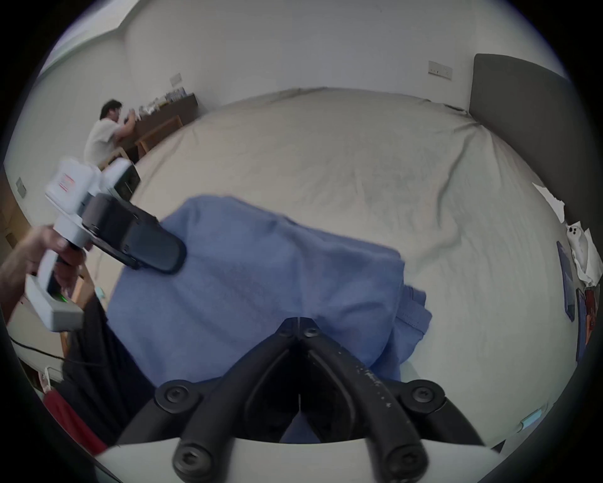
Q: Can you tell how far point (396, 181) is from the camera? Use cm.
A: Close to 21.9 cm.
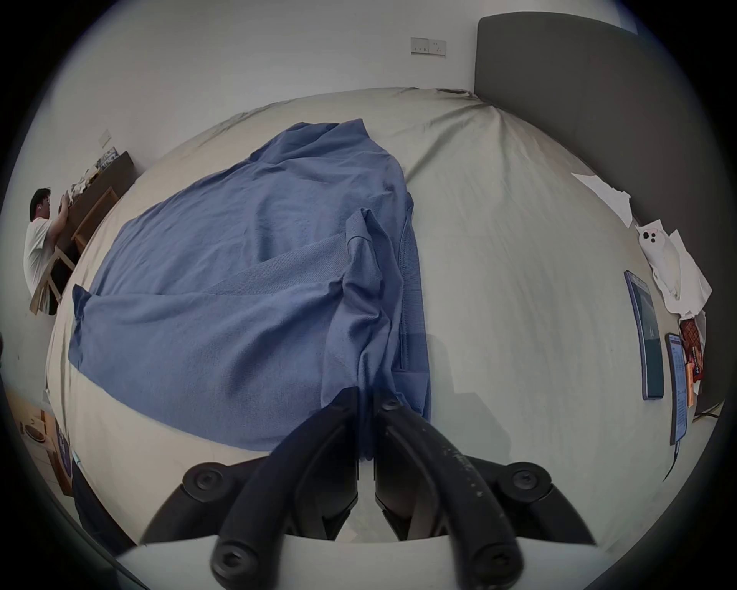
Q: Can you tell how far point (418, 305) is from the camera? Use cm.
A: Close to 15.0 cm.
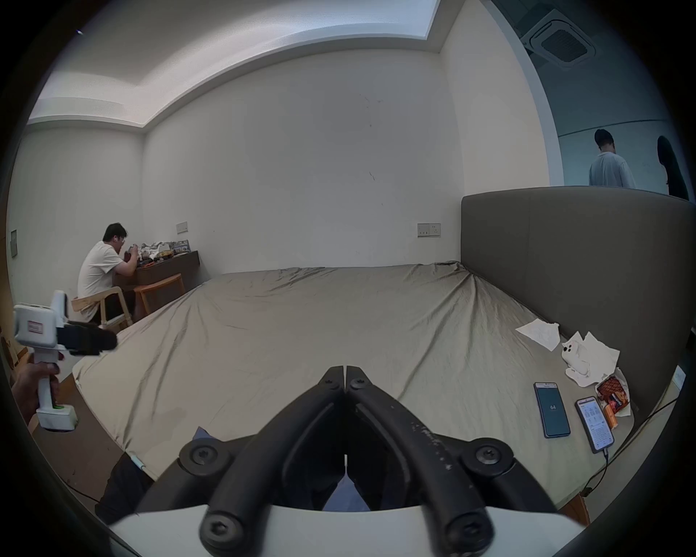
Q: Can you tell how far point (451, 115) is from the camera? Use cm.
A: Close to 109.0 cm.
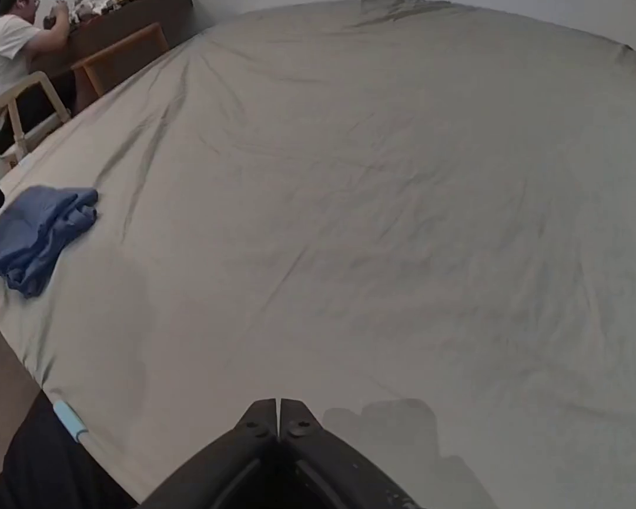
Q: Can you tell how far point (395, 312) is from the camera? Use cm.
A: Close to 25.8 cm.
